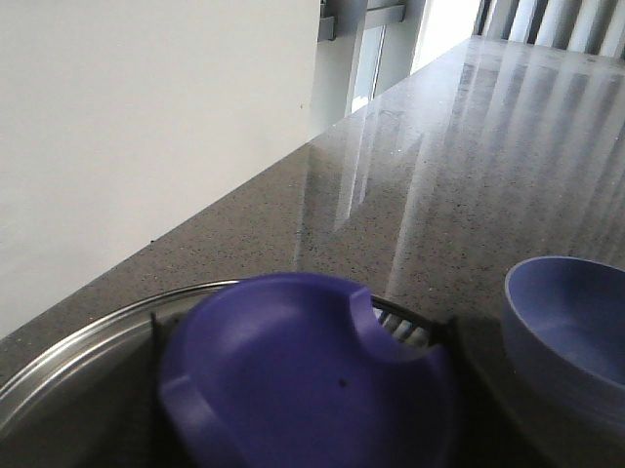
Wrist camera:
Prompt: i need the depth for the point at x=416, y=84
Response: 117 centimetres

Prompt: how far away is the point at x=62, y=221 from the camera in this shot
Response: 35 centimetres

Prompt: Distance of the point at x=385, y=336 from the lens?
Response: 11 centimetres

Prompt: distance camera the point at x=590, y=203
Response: 67 centimetres

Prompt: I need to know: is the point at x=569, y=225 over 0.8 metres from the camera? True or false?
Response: false

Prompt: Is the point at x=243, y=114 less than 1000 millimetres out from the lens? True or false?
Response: true

